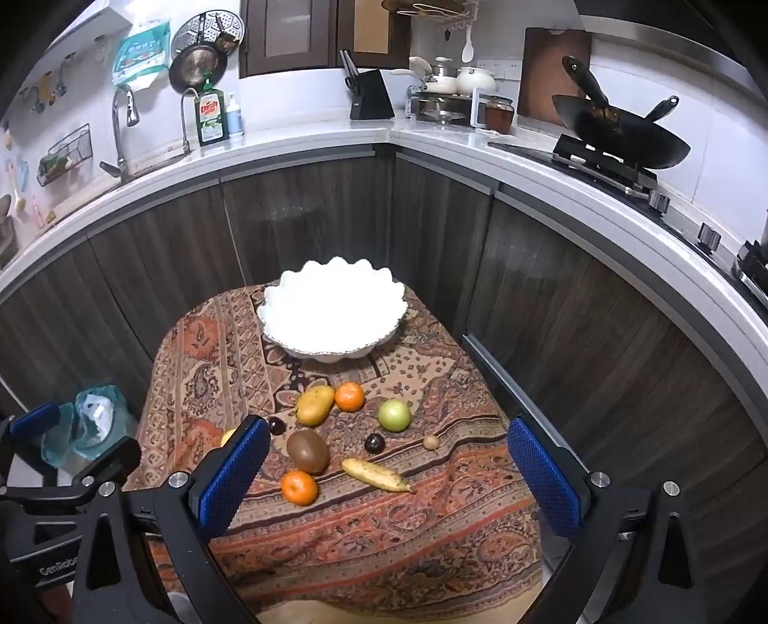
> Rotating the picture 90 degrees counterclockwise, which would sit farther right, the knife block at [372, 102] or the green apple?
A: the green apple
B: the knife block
A: the green apple
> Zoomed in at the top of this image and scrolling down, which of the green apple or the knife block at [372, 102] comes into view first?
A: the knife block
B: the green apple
A: the knife block
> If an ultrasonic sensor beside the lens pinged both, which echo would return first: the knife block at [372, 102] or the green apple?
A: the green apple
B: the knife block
A: the green apple
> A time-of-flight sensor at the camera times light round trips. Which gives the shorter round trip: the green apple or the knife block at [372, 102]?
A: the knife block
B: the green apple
B: the green apple
